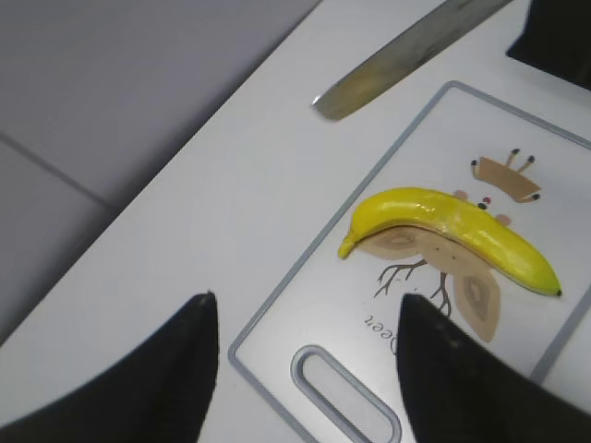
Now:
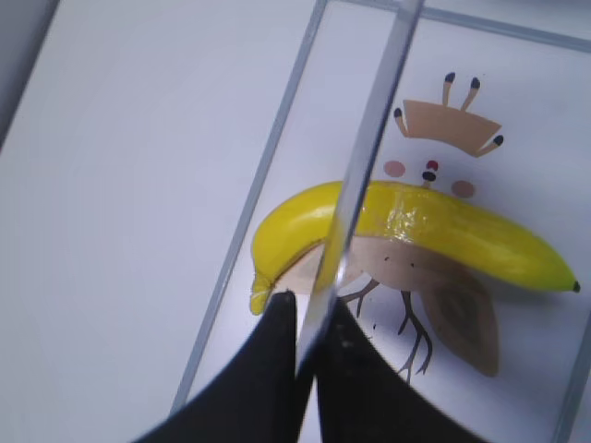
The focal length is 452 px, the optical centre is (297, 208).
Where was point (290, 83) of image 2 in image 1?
[408, 127]
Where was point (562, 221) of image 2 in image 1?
[564, 258]
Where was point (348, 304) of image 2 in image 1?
[402, 270]
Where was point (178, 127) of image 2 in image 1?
[327, 135]
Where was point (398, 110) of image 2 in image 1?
[474, 161]
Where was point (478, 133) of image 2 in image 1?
[523, 188]
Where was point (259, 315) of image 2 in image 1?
[342, 259]
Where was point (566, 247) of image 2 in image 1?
[561, 275]
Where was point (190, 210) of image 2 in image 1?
[318, 186]
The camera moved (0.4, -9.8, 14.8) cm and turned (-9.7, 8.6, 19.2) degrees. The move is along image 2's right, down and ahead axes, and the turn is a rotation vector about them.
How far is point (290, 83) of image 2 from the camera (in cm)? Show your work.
Same point in image 1: (408, 127)
Lens distortion: small
With the camera's turn undone = (408, 127) rotated by (9.7, -8.6, -19.2) degrees = (297, 26)
Shift in y = 26 - 83 = -57 px
Pixels from centre = 26 - 208 = -182 px
Depth = (focal length * move down - pixels from centre * move ahead) / shift = (452 * (-9.8) - (-182) * 14.8) / (-57) = (-4429.6 - (-2693.6)) / (-57) = -1736 / (-57) = 30.5 cm
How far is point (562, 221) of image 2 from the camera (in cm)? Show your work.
Same point in image 1: (564, 258)
Lens distortion: small
With the camera's turn undone = (564, 258) rotated by (9.7, -8.6, -19.2) degrees = (472, 107)
Shift in y = 107 - 221 = -114 px
Pixels from centre = 107 - 208 = -101 px
Depth = (focal length * move down - pixels from centre * move ahead) / shift = (452 * (-9.8) - (-101) * 14.8) / (-114) = (-4429.6 - (-1494.8)) / (-114) = -2934.8 / (-114) = 25.7 cm
